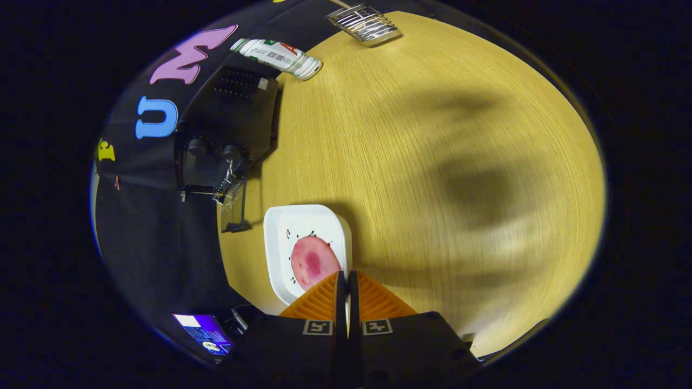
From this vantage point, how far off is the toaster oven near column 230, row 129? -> 225 mm.
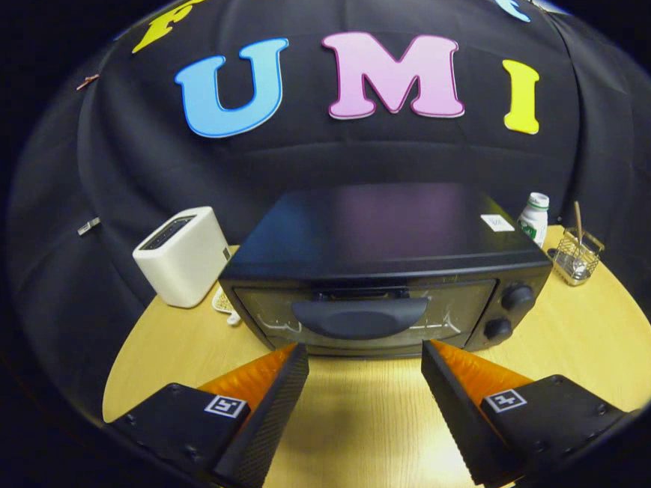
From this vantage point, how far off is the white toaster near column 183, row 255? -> 423 mm.
